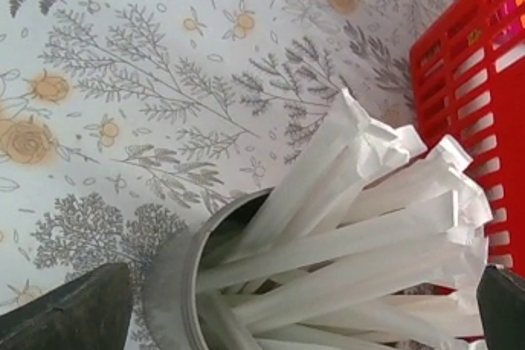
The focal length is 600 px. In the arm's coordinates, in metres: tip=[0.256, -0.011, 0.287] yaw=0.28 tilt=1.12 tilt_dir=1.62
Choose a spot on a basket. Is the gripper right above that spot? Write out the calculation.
Basket: at (522, 81)
Spot straight below the gripper: (191, 298)
Error right in the image ≈ 0.191 m
Error up in the image ≈ 0.130 m
Image right, in the arm's axes = (cos(yaw), sin(yaw)) = (cos(0.28), sin(0.28)) = (0.961, 0.276)
Image up, in the arm's axes = (-sin(yaw), cos(yaw)) = (-0.276, 0.961)
Move = error right × image right + error up × image up = 0.191 × (0.961, 0.276) + 0.130 × (-0.276, 0.961) = (0.148, 0.178) m
Goal = tip + move = (0.256, -0.011) + (0.148, 0.178) = (0.404, 0.167) m
Distance to move = √(0.148² + 0.178²) = 0.231 m
Lined up (within 0.02 m)? 0.231 ≥ 0.02, so no
